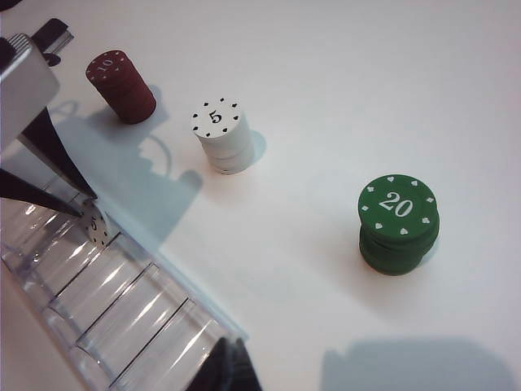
> Can you tell which is nearer the fingertips, the box located at (x=122, y=310) or the chip located at (x=98, y=229)? Use a full sentence.
Given the box located at (x=122, y=310) and the chip located at (x=98, y=229), the closer one to the gripper is the box.
